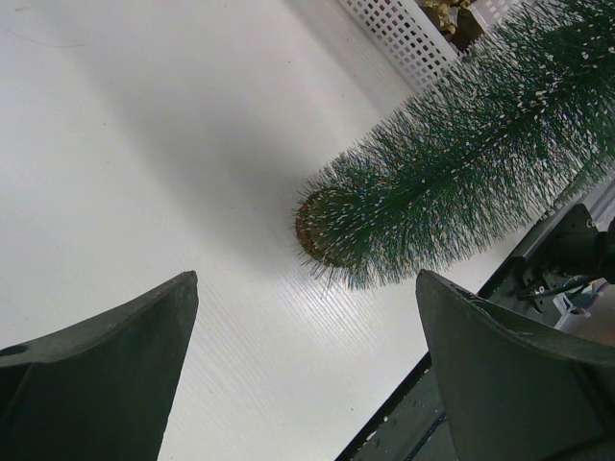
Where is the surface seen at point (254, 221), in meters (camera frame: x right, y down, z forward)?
(-0.058, -0.012, 0.388)

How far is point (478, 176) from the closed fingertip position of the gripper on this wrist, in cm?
14.0

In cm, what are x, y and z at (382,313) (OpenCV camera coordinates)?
(8.5, 9.4, 44.2)

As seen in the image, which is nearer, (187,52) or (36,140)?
(36,140)

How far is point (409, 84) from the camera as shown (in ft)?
1.612

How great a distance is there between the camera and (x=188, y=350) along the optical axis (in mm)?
350

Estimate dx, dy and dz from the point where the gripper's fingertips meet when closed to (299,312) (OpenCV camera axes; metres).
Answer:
(-0.010, 0.066, 0.249)

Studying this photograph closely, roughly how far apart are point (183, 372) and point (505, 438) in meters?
0.321

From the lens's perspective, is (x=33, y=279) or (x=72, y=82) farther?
(x=72, y=82)

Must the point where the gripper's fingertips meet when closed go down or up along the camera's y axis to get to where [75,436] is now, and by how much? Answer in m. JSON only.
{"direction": "down", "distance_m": 0.022}

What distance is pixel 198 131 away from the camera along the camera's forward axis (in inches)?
14.73

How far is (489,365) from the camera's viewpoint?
8.9 cm

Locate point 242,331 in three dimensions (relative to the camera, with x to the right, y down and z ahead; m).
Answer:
(-0.068, 0.098, 0.373)

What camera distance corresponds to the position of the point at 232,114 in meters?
0.390

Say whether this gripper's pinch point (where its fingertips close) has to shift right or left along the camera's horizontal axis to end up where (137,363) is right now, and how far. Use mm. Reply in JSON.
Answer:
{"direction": "left", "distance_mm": 43}

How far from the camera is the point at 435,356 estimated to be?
127mm

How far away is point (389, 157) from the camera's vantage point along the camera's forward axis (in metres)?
0.259

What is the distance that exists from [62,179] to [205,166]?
4.82 inches

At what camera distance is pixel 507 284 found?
20.78 inches

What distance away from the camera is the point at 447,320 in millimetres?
115

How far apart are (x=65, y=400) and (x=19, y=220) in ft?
1.021

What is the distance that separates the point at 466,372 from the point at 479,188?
6.17 inches

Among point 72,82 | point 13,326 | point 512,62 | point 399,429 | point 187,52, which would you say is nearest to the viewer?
point 512,62

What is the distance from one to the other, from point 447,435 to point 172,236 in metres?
0.400

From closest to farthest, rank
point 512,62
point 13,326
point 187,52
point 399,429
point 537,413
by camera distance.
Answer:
point 537,413 < point 512,62 < point 13,326 < point 187,52 < point 399,429

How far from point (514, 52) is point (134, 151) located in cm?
31.3

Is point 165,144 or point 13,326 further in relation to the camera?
point 165,144
